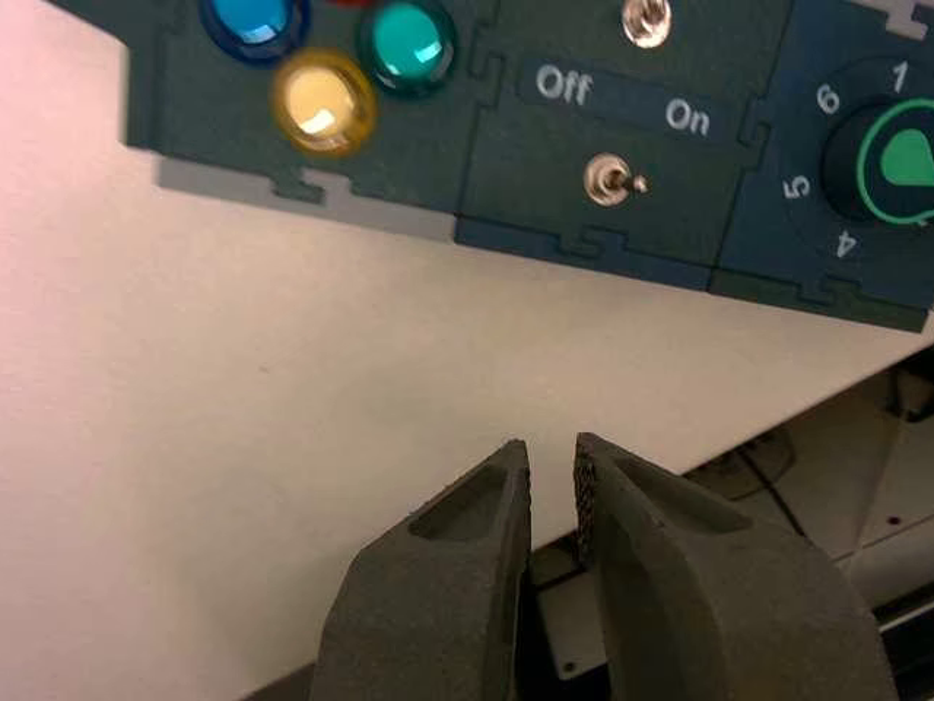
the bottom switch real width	19 mm.
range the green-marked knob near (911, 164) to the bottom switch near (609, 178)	108 mm.
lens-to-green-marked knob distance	225 mm.
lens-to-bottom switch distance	236 mm.
